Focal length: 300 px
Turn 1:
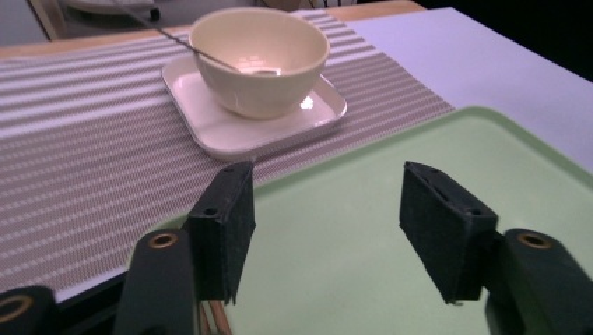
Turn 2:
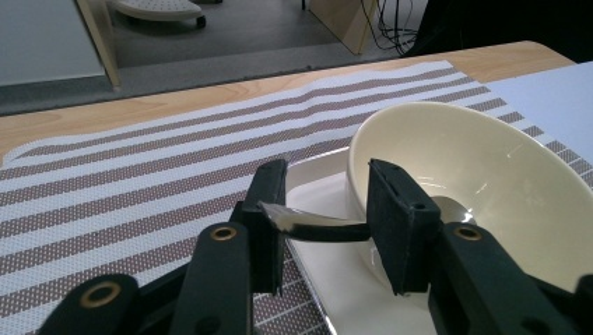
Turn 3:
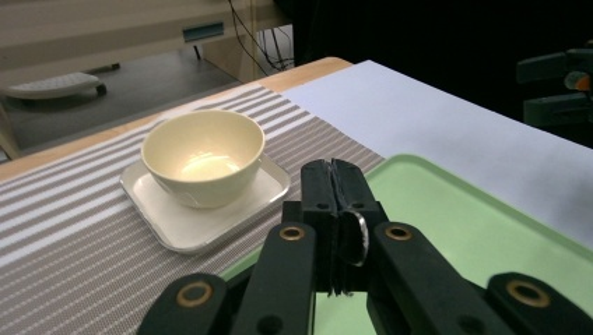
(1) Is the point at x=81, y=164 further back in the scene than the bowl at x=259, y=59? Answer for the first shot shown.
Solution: nope
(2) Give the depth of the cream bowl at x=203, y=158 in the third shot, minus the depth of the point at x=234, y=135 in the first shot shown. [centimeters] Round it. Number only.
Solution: 9
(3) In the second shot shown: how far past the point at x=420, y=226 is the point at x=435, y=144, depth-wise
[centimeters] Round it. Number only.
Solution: 12
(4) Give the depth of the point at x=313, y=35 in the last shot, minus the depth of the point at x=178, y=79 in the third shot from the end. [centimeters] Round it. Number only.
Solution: 114
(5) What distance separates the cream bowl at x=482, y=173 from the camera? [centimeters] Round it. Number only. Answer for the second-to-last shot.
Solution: 19
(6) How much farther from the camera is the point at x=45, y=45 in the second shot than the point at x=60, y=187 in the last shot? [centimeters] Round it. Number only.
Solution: 64
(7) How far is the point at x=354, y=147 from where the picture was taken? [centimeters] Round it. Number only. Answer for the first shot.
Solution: 28
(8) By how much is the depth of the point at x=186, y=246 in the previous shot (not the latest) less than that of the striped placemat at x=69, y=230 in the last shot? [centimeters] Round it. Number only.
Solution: 12
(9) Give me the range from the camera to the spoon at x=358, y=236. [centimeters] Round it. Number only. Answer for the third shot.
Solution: 8
